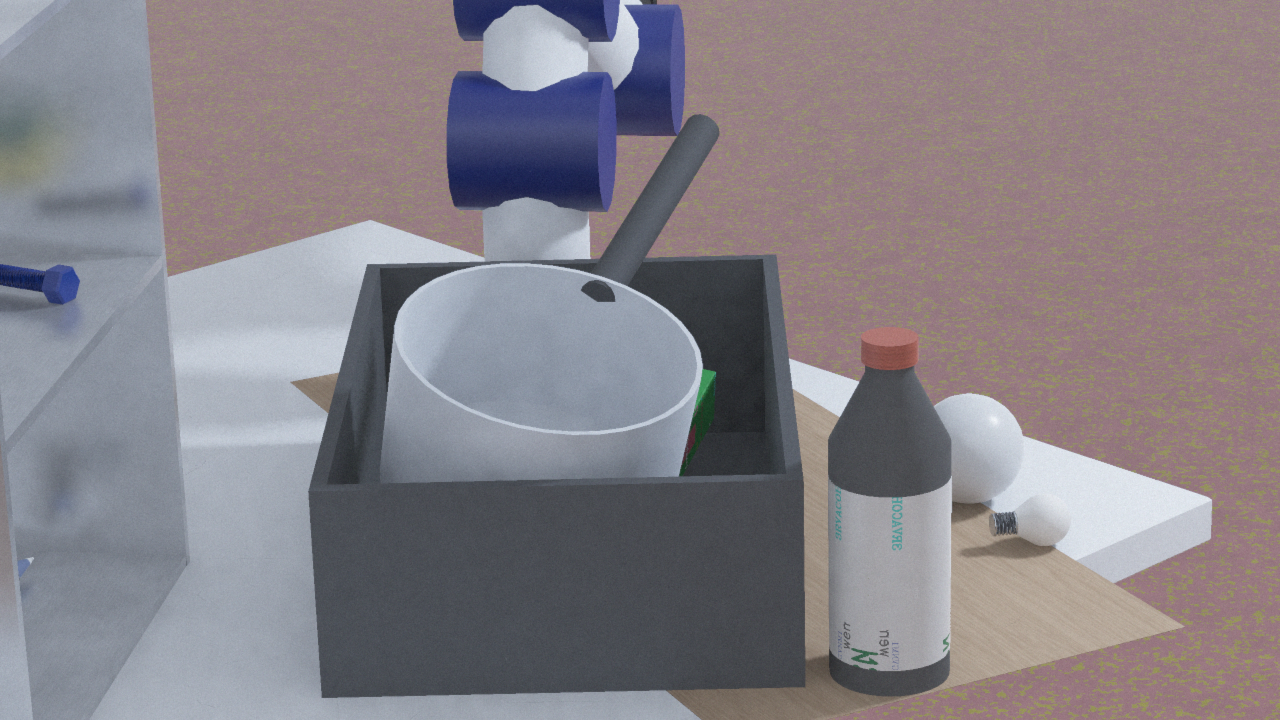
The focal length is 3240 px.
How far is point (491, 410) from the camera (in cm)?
187.2
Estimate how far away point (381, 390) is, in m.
2.04
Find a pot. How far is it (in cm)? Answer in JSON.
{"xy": [549, 361], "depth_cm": 187.0}
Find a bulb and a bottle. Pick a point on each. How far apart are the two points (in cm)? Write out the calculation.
Bulb: at (1034, 520), depth ≈ 189.2 cm
Bottle: at (889, 528), depth ≈ 169.1 cm
Offset in the image plane ≈ 10.0 cm
Depth offset = 189.2 - 169.1 = 20.1 cm
Straight-line distance = √(offset in the image plane² + depth offset²) = √(10.0² + 20.1²) = 22.5 cm
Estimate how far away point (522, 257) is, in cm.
209.5
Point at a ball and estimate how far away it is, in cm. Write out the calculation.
Position in the image: (981, 446)
Opposite edges: (973, 394), (992, 498)
Size in pixels = √((992 - 973)² + (498 - 394)²) = 106 px
Physical size ≈ 6.4 cm
Distance from the camera = focal length × physical size / size in pixels = 3240 × 6.4 / 106 = 195.6 cm
